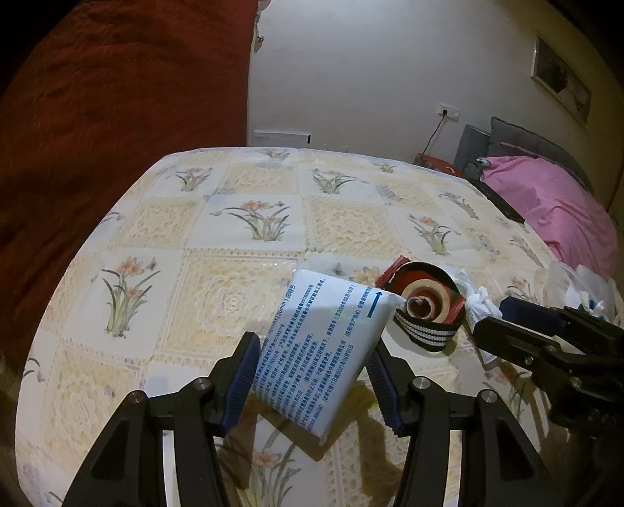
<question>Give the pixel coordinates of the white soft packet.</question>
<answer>x=327, y=335</answer>
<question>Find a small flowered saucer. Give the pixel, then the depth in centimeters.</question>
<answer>I'd need a view that shows the small flowered saucer, and this one doesn't.</answer>
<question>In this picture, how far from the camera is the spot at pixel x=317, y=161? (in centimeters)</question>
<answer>The spot at pixel x=317, y=161 appears at a camera distance of 35.8 cm.</answer>
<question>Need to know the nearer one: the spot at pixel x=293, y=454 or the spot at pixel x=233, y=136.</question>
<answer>Of the spot at pixel x=293, y=454 and the spot at pixel x=233, y=136, the shallower in depth is the spot at pixel x=293, y=454.</answer>
